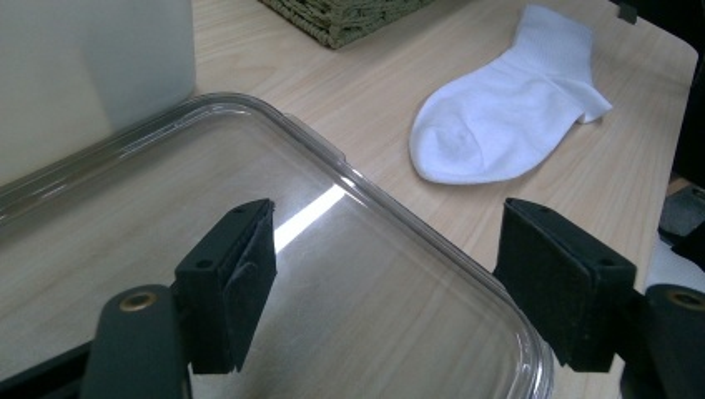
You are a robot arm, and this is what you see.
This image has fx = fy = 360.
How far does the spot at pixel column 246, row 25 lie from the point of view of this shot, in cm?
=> ~23.8 cm
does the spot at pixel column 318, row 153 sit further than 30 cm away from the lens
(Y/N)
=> N
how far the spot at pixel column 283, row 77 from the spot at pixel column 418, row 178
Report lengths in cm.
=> ~10.1 cm
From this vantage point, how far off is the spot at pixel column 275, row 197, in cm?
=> ~16.6 cm
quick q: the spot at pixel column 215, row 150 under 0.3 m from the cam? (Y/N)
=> Y
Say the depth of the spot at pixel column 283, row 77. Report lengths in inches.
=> ~8.5 in
